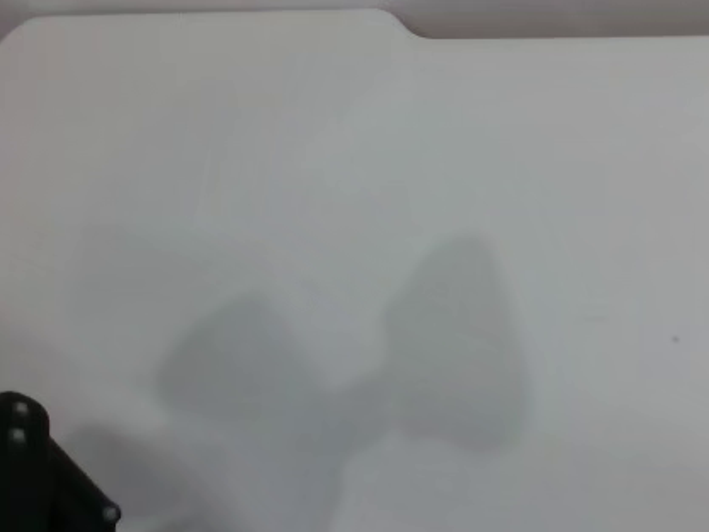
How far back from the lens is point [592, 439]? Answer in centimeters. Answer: 36.2 cm
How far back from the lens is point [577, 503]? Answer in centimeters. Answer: 34.9 cm
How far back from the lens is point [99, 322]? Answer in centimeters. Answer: 52.1 cm
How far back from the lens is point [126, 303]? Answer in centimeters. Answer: 52.1 cm
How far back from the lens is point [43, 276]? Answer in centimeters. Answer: 57.7 cm
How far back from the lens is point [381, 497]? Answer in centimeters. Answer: 38.4 cm
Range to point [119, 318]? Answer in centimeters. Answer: 51.5 cm
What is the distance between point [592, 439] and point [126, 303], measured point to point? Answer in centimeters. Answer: 25.8 cm
